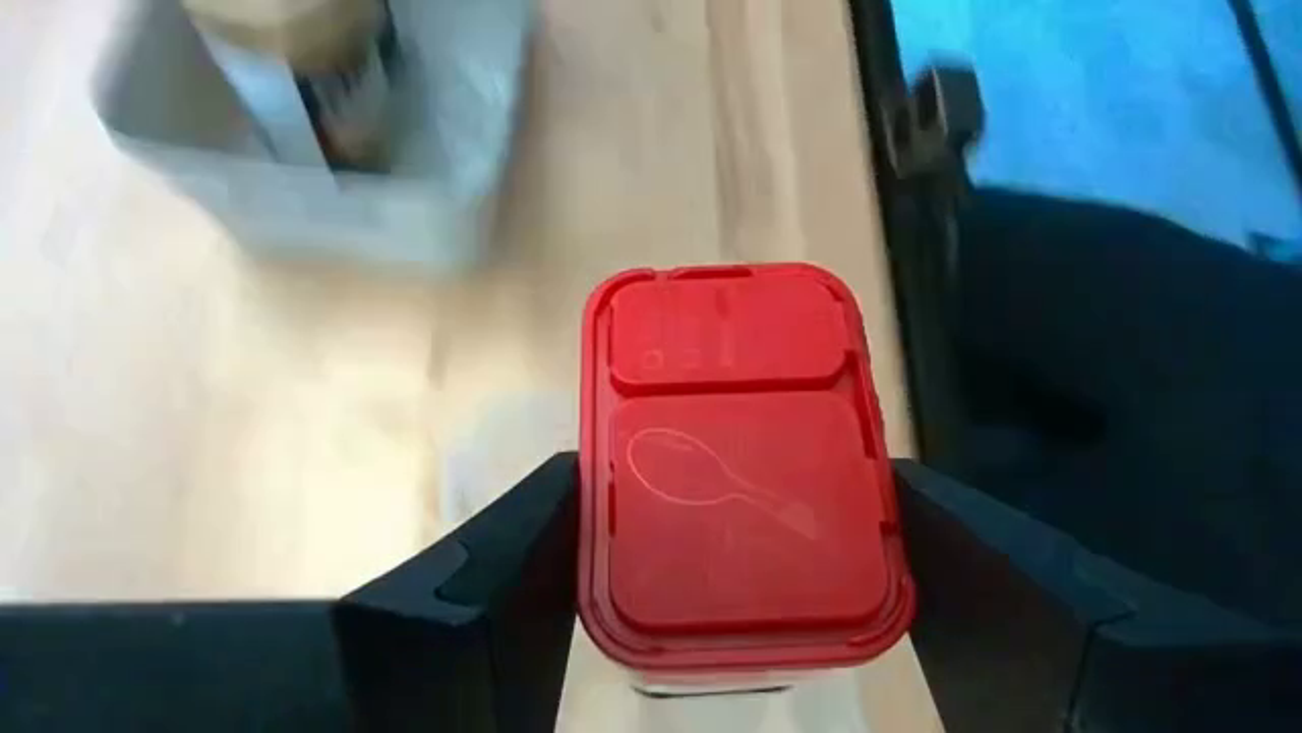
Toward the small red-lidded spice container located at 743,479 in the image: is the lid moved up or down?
up
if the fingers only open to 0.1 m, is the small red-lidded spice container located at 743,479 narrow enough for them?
yes
